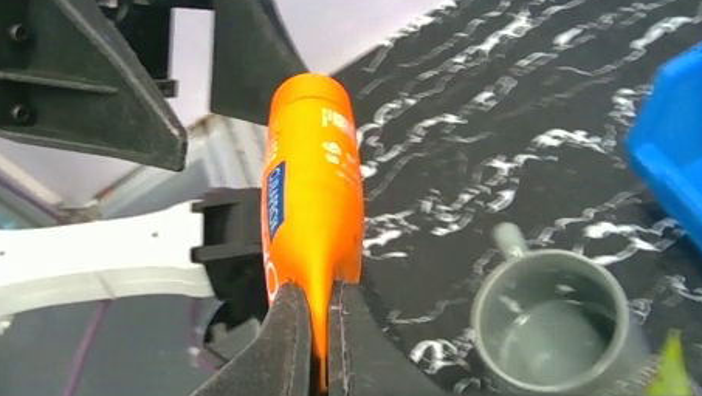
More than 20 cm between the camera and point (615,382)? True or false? true
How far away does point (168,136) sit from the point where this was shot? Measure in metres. Its depth is about 0.228 m.
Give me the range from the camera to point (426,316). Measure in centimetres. Looks like 56.4 cm.
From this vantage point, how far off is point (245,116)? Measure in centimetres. 33.1 cm, roughly.
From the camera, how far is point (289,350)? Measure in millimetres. Its depth is about 100 mm.
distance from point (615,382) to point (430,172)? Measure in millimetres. Roughly 304 mm.
